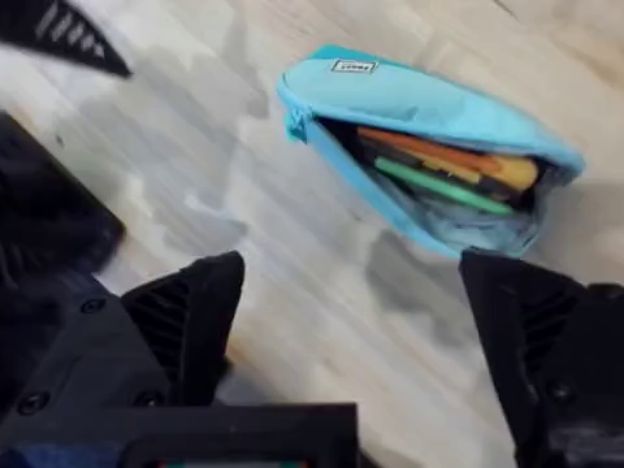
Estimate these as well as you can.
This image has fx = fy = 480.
What's the range from the camera to pixel 317,196?
1. 0.295m 2. 0.643m 3. 0.950m 4. 0.435m
4.

Estimate how far from the lens pixel 51,138 is.
1. 0.529m 2. 0.304m
1.

In three-dimensional space, how far apart are pixel 115,102 and pixel 476,96?
1. 0.235m 2. 0.555m 3. 0.361m 4. 0.153m
3.

From the camera's point of view, which is nearer: pixel 476,96 or pixel 377,341?
1. pixel 377,341 2. pixel 476,96
2.

depth check: pixel 557,70 vs pixel 115,102, which is farther
1. pixel 115,102 2. pixel 557,70
1.

